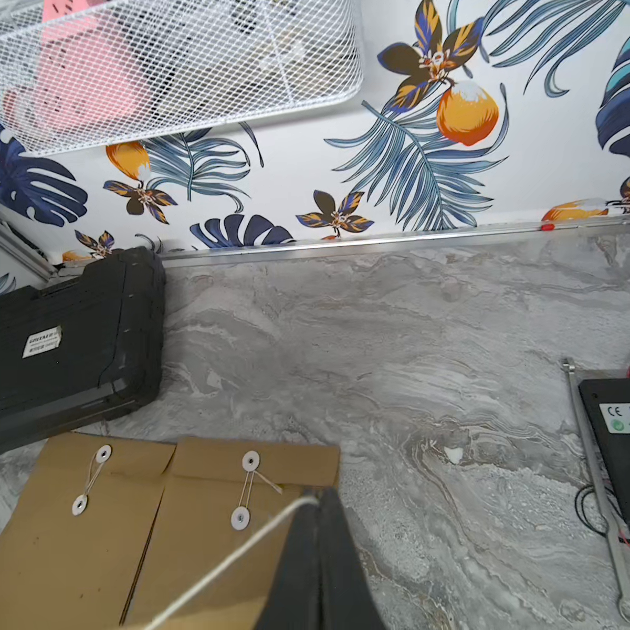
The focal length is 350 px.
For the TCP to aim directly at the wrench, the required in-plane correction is 0.290 m to the right and 0.298 m down.
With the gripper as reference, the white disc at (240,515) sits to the left.
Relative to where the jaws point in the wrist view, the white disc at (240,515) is 0.330 m down.
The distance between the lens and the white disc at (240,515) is 0.447 m.
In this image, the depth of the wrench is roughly 0.333 m.
